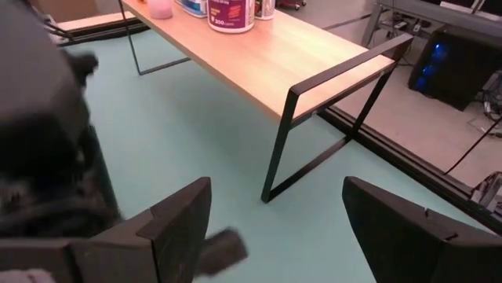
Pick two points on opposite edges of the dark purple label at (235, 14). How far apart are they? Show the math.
True span ≈ 5.9 cm
Edge pixels: (209, 14), (252, 14)
Apparent span = 252 - 209 = 43 px
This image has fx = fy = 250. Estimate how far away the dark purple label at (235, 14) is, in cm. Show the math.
Depth = focal length · true span / apparent span = 250 · 5.9 / 43 = 34.3 cm
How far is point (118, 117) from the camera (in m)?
0.43
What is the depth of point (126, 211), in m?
0.31
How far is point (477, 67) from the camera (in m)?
2.02
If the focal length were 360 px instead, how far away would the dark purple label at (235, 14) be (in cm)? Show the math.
Depth = focal length · true span / apparent span = 360 · 5.9 / 43 = 49.4 cm
